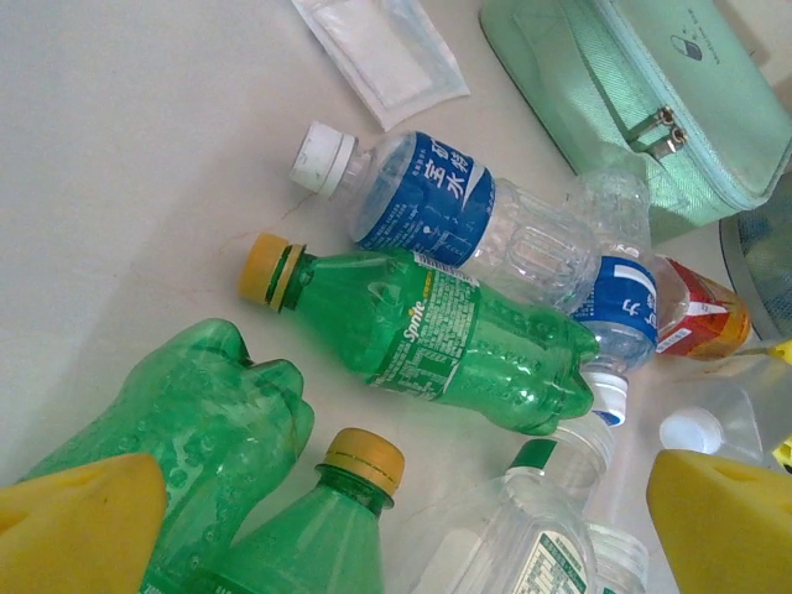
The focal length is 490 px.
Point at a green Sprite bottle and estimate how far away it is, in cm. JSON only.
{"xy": [427, 333], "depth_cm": 19.3}
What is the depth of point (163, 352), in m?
0.15
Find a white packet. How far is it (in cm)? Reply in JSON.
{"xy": [384, 43], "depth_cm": 31.6}
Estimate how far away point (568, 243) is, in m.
0.24
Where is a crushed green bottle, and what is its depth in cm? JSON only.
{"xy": [224, 421], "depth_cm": 14.4}
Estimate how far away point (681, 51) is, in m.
0.38
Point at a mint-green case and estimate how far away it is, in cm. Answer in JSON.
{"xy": [598, 67], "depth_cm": 33.7}
